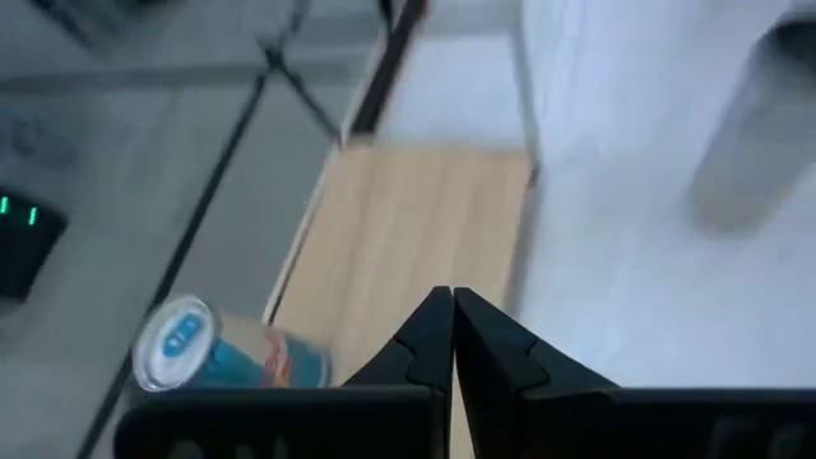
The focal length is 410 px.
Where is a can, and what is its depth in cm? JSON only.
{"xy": [202, 348], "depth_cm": 21.0}
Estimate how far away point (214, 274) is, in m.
1.69
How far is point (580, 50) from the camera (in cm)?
43.0
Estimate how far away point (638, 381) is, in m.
0.29
